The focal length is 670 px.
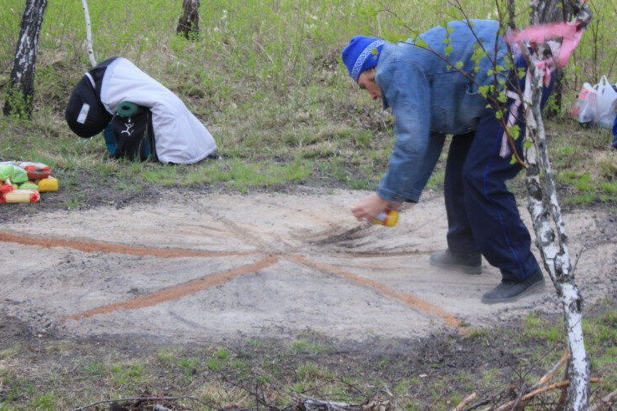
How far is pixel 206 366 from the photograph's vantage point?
3.28 meters

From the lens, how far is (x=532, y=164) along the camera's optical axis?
233cm

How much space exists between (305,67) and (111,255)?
5949 mm

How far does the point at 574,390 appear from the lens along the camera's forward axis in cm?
206

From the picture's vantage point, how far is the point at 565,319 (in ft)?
7.07

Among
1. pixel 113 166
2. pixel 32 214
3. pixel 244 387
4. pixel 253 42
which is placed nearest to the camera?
pixel 244 387

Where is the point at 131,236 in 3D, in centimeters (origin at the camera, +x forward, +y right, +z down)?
(521, -136, 24)

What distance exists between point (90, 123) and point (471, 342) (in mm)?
5193

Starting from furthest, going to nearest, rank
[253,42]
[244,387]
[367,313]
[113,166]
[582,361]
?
[253,42] > [113,166] > [367,313] > [244,387] > [582,361]

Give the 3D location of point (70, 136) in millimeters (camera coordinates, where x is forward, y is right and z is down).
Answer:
(8514, -2978, -864)

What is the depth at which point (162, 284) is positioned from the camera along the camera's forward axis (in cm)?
444

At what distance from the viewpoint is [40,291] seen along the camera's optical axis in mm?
4312

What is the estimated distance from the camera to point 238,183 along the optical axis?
671cm

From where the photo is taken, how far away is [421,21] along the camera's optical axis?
10.6 m

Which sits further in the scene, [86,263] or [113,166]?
[113,166]

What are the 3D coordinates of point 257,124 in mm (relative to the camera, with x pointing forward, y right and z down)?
(8800, -665, -1065)

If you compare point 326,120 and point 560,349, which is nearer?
point 560,349

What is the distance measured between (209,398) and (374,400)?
0.90 meters

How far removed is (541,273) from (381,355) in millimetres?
1361

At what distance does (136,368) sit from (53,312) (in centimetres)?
105

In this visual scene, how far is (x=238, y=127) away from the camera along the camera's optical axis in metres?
8.82

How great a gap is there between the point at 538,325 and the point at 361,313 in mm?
1017
